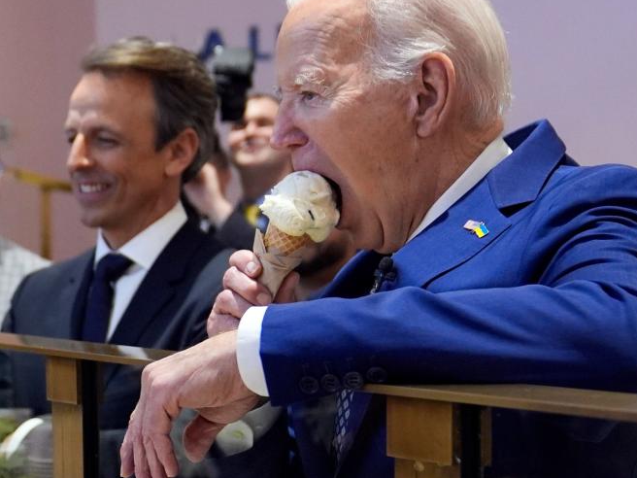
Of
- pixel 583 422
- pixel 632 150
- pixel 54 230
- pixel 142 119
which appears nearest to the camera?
pixel 583 422

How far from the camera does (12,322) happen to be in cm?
259

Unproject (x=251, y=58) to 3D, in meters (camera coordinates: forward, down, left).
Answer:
(3.40, -0.48, 0.18)

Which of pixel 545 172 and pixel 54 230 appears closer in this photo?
pixel 545 172

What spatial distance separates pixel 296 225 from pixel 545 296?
15.6 inches

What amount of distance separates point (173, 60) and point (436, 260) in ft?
4.42

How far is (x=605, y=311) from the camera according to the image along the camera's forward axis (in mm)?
1144

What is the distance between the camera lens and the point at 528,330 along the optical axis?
45.2 inches

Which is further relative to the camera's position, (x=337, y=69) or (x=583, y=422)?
(x=337, y=69)

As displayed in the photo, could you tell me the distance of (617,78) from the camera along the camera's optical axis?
3.86 m

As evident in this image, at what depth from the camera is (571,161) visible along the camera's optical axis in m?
1.59

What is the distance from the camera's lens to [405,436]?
118 centimetres

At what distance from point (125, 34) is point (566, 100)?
2.53 m

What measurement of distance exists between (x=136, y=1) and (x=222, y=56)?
2600 mm

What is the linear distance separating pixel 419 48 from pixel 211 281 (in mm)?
911

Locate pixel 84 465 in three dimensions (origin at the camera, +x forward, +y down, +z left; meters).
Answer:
(1.60, 0.28, 0.29)

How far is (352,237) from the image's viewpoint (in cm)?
160

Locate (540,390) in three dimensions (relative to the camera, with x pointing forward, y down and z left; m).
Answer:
(1.11, 0.13, -0.19)

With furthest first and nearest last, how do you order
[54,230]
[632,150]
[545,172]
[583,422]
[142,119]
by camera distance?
[54,230] > [632,150] > [142,119] > [545,172] > [583,422]

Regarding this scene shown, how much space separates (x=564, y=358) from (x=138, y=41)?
1731mm

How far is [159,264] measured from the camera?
2.39 metres

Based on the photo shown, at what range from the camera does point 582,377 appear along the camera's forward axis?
116 cm

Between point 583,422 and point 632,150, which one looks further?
point 632,150
